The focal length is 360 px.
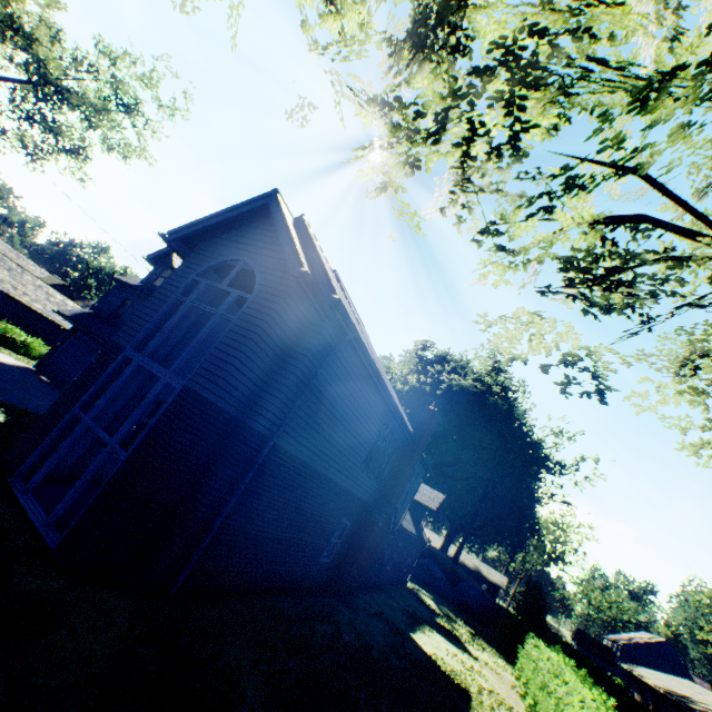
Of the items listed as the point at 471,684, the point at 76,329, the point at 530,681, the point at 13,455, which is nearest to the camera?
the point at 13,455

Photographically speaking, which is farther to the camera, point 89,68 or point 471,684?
point 89,68

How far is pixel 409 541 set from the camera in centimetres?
2361

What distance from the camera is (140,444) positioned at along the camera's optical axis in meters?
7.03

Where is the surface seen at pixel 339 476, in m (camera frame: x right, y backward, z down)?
(-0.54, -11.88, 4.03)

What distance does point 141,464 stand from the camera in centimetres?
677

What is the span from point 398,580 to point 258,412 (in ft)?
73.7

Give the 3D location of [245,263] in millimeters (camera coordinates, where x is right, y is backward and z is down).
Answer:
(-2866, -9219, -2406)

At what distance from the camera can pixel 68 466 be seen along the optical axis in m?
9.09

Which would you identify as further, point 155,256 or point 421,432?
point 155,256

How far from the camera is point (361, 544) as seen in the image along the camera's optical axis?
47.1 feet

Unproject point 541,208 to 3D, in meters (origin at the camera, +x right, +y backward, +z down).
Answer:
(1.14, -2.19, -0.90)

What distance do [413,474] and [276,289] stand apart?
1615 cm

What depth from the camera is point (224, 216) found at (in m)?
9.59

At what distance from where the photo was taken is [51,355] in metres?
20.9

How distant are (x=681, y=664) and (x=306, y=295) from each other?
8635cm

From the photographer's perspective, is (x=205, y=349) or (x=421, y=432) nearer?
(x=205, y=349)

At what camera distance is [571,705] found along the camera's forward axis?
9586 mm

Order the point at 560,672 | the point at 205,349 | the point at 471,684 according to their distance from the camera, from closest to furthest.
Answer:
1. the point at 205,349
2. the point at 560,672
3. the point at 471,684

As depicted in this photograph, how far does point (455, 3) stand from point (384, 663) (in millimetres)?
13985

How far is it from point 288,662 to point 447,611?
23370 millimetres

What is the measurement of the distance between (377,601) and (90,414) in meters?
15.1

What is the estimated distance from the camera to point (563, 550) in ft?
250
